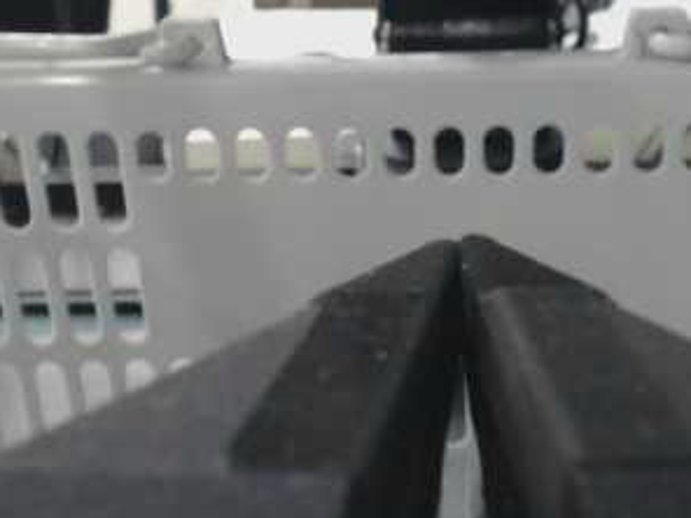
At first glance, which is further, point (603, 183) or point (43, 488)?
point (603, 183)

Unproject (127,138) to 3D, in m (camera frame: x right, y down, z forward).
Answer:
(-0.056, -0.031, 0.394)

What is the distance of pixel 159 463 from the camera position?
0.293 ft

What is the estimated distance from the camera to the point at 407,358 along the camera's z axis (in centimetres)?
11.2

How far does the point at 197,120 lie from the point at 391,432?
295mm

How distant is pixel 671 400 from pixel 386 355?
23mm

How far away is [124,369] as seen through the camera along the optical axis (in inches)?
20.06

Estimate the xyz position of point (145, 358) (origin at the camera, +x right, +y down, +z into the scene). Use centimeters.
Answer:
(-6.6, 3.3, 50.5)

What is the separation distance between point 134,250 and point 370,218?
0.063 metres

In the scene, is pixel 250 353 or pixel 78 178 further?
pixel 78 178

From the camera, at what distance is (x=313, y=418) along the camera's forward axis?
97mm

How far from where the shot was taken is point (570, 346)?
0.112 meters

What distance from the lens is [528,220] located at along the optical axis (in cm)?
39.3

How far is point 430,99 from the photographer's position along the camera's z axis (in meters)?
0.381

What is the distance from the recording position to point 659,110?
0.376 m

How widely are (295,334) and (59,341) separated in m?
0.300

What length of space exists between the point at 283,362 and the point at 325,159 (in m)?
0.283

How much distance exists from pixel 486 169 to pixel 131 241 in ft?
0.311

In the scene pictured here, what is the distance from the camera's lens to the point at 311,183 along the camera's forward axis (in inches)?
15.47

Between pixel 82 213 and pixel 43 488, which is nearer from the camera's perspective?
pixel 43 488

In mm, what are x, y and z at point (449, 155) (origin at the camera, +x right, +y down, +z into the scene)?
(26, -26, 383)
